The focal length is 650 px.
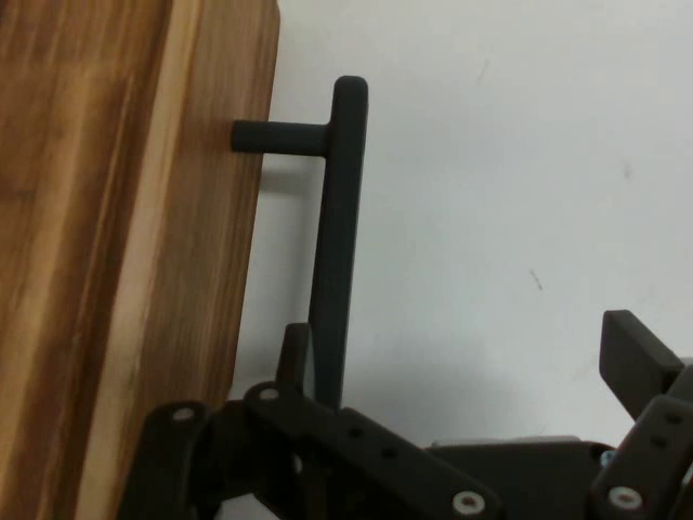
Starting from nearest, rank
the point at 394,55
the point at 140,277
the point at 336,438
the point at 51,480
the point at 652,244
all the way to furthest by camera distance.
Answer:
the point at 336,438, the point at 51,480, the point at 140,277, the point at 652,244, the point at 394,55

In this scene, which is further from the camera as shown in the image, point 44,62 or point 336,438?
point 44,62

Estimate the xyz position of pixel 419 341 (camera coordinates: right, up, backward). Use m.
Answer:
(0.034, -0.039, -0.310)

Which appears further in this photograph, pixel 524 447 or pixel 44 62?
pixel 44 62

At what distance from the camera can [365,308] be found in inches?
12.51

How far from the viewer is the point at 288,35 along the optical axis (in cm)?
36.8

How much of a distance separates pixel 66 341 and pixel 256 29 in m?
0.185

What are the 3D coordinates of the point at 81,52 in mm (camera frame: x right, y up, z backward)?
(-85, 66, -211)

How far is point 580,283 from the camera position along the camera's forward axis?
0.309 metres

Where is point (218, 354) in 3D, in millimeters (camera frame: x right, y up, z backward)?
(-55, -41, -278)

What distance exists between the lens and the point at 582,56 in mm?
344

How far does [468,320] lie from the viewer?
310 millimetres

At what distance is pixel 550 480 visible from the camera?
10.7 cm

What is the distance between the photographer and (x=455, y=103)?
345 millimetres

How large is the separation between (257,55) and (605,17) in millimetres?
186

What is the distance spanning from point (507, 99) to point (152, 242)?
21.2cm

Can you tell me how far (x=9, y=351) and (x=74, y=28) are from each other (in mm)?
105

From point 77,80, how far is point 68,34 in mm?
18

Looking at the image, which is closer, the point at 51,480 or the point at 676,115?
the point at 51,480

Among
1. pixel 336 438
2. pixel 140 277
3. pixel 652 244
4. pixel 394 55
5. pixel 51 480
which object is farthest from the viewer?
pixel 394 55

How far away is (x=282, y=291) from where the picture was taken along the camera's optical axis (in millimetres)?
324

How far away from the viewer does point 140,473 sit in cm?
11.0

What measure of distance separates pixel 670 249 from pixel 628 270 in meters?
0.022
